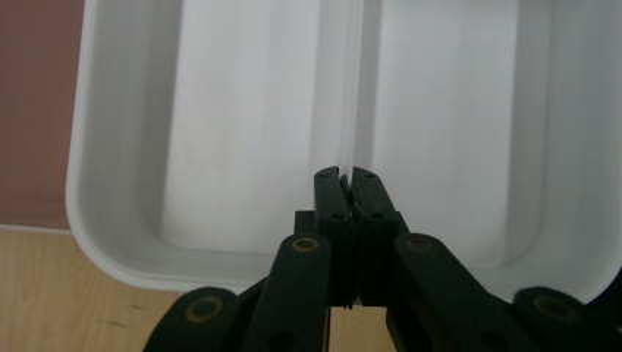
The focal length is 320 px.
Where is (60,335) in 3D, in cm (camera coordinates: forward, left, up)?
(31.3, 24.8, -15.8)

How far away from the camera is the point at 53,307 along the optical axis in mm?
314

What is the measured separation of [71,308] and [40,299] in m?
0.034

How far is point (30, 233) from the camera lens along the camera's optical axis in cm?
31.9

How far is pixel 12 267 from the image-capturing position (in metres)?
0.319

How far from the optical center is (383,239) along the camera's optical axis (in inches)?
3.23

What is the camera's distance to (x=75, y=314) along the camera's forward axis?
312 millimetres

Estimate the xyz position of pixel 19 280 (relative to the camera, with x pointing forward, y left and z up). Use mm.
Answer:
(318, 293, -105)

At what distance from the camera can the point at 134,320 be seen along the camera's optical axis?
30.6 centimetres

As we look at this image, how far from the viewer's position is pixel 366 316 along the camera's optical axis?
0.936ft

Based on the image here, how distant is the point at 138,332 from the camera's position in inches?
12.03

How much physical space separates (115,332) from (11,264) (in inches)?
5.05

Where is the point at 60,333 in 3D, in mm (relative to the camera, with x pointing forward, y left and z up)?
(313, 248, -156)

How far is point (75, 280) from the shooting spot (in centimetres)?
31.2
